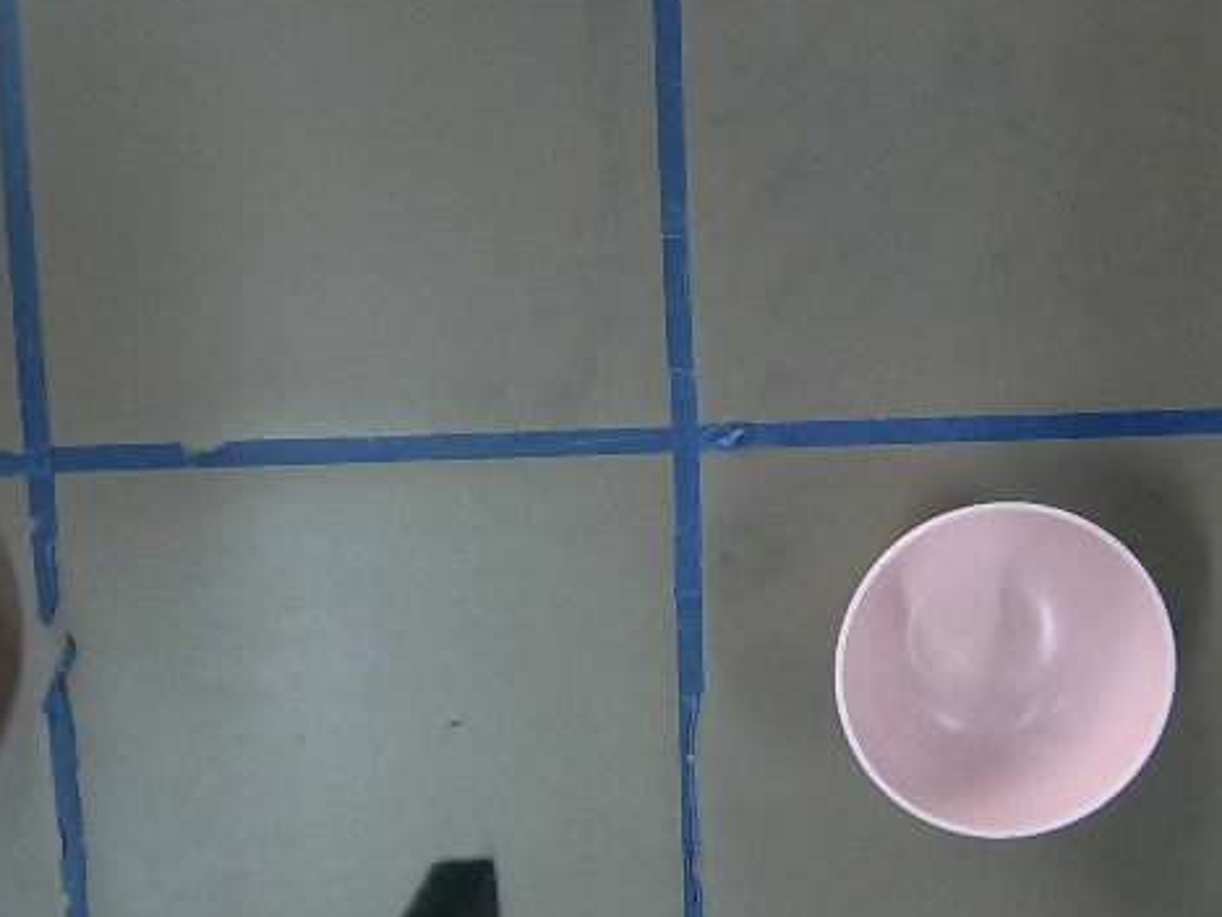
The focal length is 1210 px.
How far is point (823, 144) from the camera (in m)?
0.451
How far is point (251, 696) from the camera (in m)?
0.466
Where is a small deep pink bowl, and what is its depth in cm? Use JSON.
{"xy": [1001, 667], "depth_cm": 47.4}
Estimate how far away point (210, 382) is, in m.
0.452
